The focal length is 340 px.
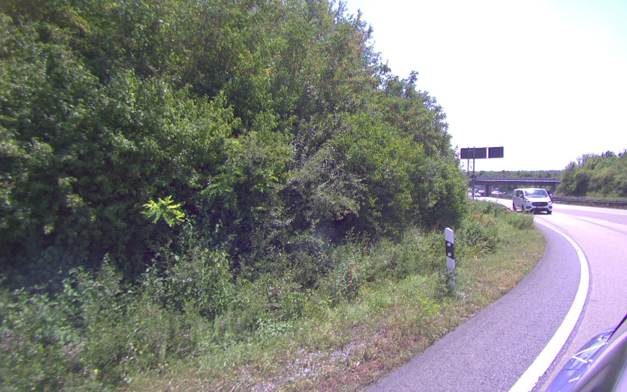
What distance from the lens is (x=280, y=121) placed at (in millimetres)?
7856

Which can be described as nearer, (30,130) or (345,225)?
(30,130)

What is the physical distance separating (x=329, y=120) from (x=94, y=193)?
19.1ft

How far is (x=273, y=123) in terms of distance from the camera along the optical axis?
8123 millimetres

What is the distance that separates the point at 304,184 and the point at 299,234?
5.18 ft

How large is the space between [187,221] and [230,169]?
1.24 meters

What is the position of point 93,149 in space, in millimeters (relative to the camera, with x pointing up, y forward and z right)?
(666, 4960, -3260)

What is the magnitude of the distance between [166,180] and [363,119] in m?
6.34

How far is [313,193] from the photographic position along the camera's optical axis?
679cm

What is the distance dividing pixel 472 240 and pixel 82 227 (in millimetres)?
11244

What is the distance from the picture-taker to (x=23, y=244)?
15.2 feet

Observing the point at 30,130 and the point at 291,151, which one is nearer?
the point at 30,130

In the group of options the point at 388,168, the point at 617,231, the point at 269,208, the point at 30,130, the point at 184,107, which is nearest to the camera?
the point at 30,130

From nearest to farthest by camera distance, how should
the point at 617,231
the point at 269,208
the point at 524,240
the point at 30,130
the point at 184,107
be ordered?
the point at 30,130, the point at 269,208, the point at 184,107, the point at 524,240, the point at 617,231

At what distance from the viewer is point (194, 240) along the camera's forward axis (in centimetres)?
504

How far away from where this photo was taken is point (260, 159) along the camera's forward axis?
257 inches

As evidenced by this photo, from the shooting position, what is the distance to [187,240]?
5.19 m

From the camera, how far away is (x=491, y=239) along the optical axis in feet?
37.8

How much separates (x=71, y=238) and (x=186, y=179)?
5.61 ft

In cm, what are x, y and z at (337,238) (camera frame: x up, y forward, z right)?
(-96, 784, 56)

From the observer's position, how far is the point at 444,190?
1229 cm

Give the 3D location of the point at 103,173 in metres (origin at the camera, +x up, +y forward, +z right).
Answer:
(0.33, 4.99, -3.13)

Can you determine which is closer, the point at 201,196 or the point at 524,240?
the point at 201,196
